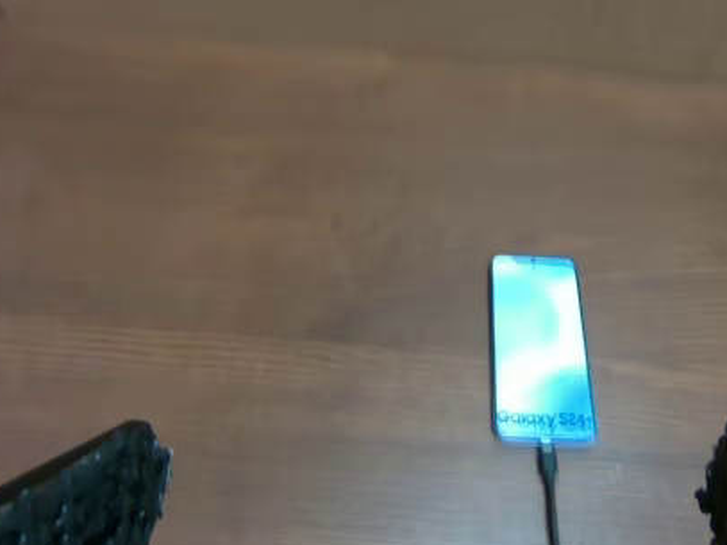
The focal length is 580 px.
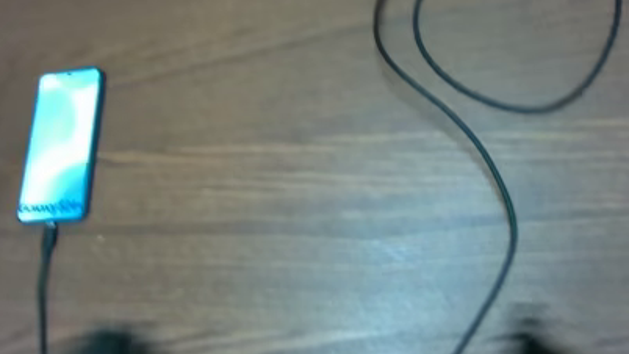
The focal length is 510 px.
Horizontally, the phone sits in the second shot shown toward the left.
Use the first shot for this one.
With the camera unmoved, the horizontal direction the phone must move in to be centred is left.
